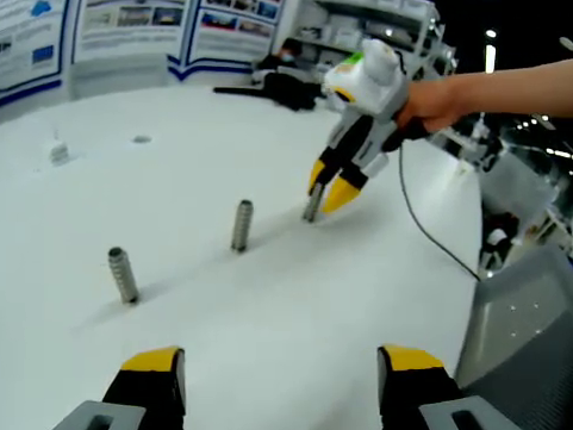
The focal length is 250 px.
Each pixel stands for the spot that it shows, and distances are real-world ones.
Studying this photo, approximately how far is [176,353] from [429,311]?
0.915ft

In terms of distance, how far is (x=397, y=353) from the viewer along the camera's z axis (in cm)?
9.0

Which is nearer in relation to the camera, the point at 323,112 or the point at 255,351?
the point at 255,351

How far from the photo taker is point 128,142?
0.401 metres

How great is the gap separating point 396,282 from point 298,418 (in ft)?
0.654

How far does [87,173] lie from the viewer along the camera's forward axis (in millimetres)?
296

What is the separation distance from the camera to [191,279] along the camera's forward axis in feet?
0.699

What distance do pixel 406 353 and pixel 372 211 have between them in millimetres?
335

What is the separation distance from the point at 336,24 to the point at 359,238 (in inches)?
134.27

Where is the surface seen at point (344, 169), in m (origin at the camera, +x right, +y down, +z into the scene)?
(0.067, -0.053, 0.283)

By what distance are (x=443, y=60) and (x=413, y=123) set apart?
3.454 metres

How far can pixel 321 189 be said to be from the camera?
31.0 cm

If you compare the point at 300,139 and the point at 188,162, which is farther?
the point at 300,139

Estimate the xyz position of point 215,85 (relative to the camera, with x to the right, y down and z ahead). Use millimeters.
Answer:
(-683, -1283, 2177)

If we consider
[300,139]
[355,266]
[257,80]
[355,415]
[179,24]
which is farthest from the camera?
[179,24]

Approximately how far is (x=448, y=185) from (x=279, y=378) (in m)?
0.817

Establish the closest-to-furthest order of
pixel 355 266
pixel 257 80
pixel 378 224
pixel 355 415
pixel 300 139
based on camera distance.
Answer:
pixel 355 415 → pixel 355 266 → pixel 378 224 → pixel 300 139 → pixel 257 80

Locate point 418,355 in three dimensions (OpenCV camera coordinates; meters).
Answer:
(0.058, 0.059, 0.086)

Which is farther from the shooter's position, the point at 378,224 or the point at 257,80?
the point at 257,80

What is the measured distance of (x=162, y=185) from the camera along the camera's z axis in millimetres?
317

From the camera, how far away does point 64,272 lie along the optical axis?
0.551 ft

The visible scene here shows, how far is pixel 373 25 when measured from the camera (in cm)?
283.1

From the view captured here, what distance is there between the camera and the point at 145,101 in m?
0.653
